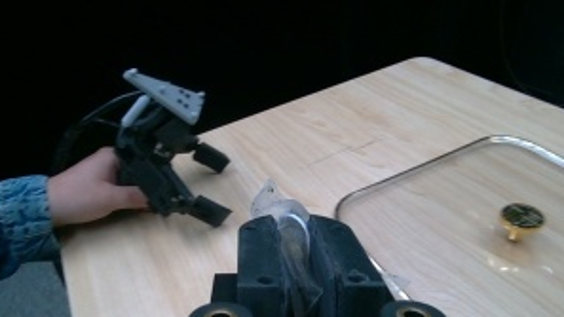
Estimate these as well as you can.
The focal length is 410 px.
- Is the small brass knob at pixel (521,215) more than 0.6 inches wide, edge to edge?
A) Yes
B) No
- A
